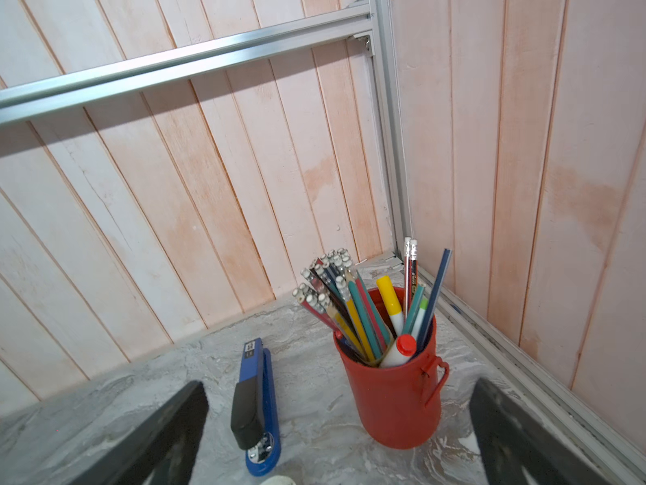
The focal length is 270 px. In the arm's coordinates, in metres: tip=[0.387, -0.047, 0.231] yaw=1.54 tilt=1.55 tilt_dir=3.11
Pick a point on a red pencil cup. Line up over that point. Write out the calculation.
Red pencil cup: at (393, 398)
Going straight down, the gripper lands: below the image
Error right in the image ≈ 0.008 m
Error up in the image ≈ 0.082 m
Image right, in the arm's axes = (cos(yaw), sin(yaw)) = (cos(1.54), sin(1.54)) = (0.031, 1.000)
Image up, in the arm's axes = (-sin(yaw), cos(yaw)) = (-1.000, 0.031)
Move = error right * image right + error up * image up = 0.008 * (0.031, 1.000) + 0.082 * (-1.000, 0.031) = (-0.082, 0.011) m
New position = tip + move = (0.387, -0.047) + (-0.082, 0.011) = (0.305, -0.036) m
Distance to move = sqrt((-0.082)^2 + 0.011^2) = 0.083 m
Lined up before the move (within 0.02 m)? 0.083 >= 0.02, so no
